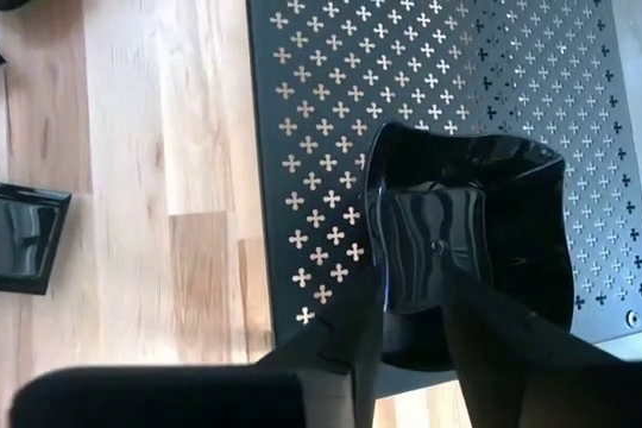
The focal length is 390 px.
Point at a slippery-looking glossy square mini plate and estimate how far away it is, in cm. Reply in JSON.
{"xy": [29, 208], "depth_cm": 22.9}
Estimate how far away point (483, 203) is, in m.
0.167
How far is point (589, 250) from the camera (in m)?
0.206
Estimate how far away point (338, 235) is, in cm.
16.4
